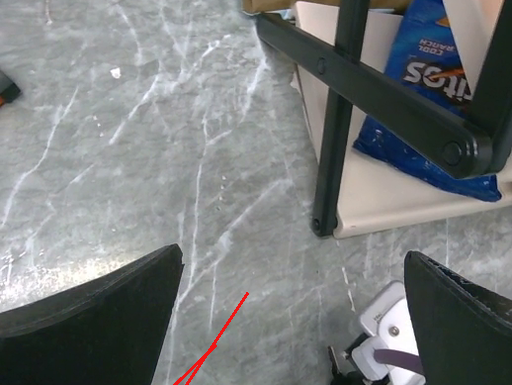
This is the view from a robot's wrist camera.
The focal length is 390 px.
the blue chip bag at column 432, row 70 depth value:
16.1 in
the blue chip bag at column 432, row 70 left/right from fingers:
right by 5.3 in
